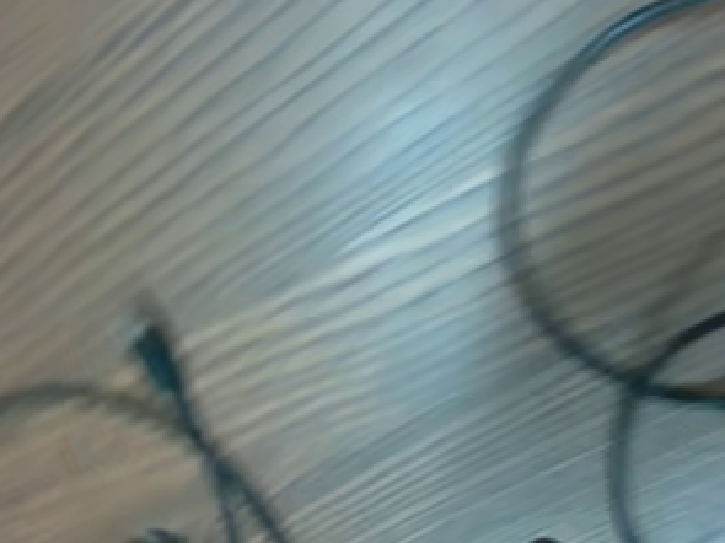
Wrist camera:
Could you tell me how far apart the spot at (497,1) and the spot at (77,232) really are? [centimeters] Answer in a sentence. I get 19.1 cm.
Figure out the depth difference between the spot at (77,232) and the closer spot at (716,251)
[centimeters] Tell me briefly. 4.7 cm farther.
The spot at (8,448) closer than the spot at (497,1)? No
Please report the distance between the lens and the spot at (625,8). [centimeters] Tell me briefly. 27.8 cm.
How far off is the spot at (463,323) from whoever took this picture? [centimeters] Tell me briefly. Estimated at 30.7 cm.
In this picture, how far from the camera is the spot at (450,404)? [centimeters] Answer in a sentence. The camera is 31.3 cm from the spot at (450,404).
How far is the spot at (716,251) from the spot at (8,448)? [centimeters] Tell me briefly. Best guess: 30.7 cm.
Let me check the distance from the spot at (625,8) to the spot at (450,404). [centimeters] Tell me briefly. Roughly 15.9 cm in a straight line.
